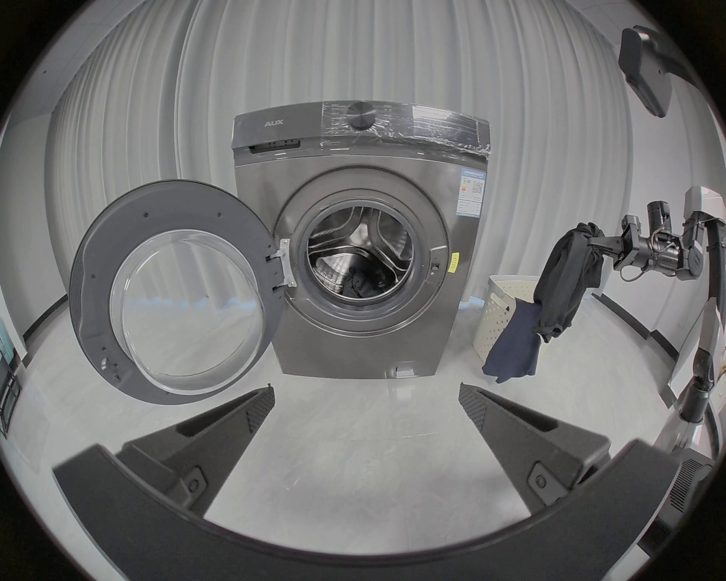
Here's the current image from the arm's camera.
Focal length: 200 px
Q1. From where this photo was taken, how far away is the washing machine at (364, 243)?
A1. approximately 74.7 cm

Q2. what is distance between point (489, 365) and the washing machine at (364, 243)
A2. approximately 67.0 cm

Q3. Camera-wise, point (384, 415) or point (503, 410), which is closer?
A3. point (503, 410)

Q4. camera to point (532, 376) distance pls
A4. approximately 65.8 cm

